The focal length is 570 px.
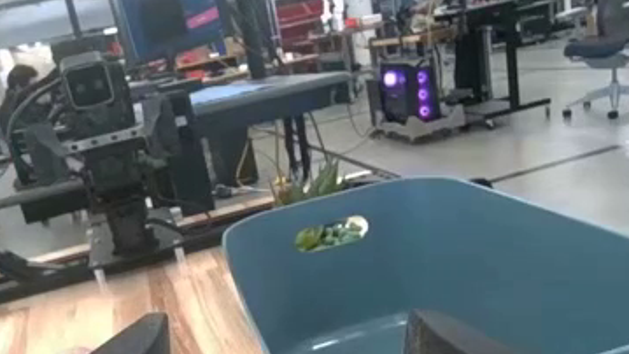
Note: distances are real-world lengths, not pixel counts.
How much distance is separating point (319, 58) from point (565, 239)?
448.3 cm

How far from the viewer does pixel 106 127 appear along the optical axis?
56.2cm

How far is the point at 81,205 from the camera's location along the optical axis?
104.8cm

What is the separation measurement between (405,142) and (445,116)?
356mm

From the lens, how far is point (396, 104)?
472.7cm

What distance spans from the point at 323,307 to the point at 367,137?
182.46 inches

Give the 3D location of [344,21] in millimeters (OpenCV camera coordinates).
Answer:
(223, -1259, 4897)

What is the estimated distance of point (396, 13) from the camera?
4775 mm

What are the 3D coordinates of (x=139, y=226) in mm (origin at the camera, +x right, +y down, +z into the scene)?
(-228, 64, 720)

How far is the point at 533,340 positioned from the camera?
386 mm

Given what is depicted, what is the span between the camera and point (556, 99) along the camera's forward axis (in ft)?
16.663

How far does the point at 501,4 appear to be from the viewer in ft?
14.509

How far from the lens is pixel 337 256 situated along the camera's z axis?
1.515 feet

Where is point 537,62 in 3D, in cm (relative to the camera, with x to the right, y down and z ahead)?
(208.1, -106.9, 587.4)

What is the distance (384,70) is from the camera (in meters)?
4.716

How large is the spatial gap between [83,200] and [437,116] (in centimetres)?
385.6

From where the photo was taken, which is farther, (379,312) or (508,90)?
(508,90)

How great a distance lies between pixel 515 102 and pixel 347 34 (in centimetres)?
143.8

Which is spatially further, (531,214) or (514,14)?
(514,14)

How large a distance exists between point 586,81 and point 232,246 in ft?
18.467

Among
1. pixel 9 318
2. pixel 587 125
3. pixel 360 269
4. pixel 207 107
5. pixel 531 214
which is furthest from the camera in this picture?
pixel 587 125

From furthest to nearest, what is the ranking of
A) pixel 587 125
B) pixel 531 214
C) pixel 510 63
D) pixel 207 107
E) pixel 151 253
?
1. pixel 510 63
2. pixel 587 125
3. pixel 207 107
4. pixel 151 253
5. pixel 531 214

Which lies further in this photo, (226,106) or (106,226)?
(226,106)
